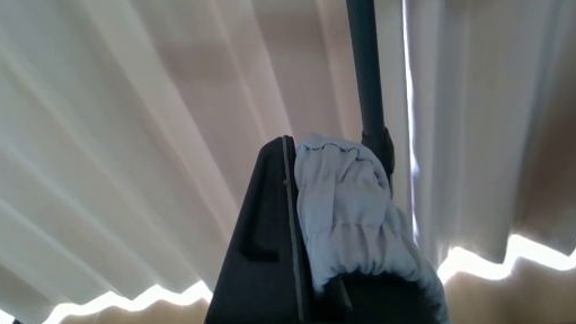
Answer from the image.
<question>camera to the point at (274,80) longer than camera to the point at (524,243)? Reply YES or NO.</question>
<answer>NO</answer>
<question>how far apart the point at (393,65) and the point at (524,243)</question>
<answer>about 74.2 centimeters</answer>
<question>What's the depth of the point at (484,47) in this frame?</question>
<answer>about 55.1 centimeters</answer>
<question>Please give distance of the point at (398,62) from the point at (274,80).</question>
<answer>about 19.1 centimeters</answer>
